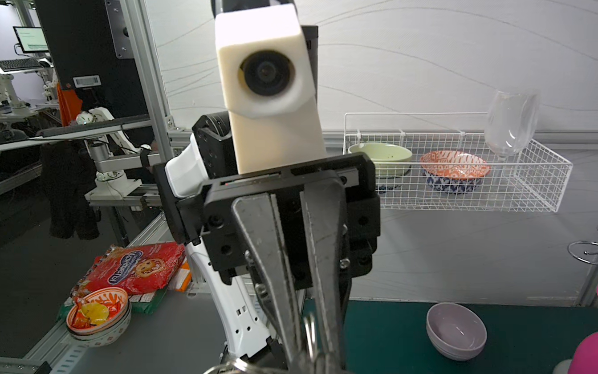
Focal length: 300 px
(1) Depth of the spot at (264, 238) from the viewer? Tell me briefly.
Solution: Approximately 5.5 inches.
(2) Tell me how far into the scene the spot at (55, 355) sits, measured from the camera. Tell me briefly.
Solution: Roughly 26.4 inches.
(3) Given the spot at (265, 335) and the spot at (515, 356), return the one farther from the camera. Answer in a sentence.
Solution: The spot at (515, 356) sits farther back.
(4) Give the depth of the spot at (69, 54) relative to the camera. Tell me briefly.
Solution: About 26.6 inches from the camera.
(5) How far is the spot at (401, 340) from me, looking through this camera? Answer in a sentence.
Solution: It's about 26.5 inches away.
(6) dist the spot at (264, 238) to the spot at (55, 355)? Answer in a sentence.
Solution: I'd say 32.0 inches.
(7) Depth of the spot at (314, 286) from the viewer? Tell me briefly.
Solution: 4.8 inches from the camera.
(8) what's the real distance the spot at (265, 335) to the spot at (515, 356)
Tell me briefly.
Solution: Just about 22.0 inches.
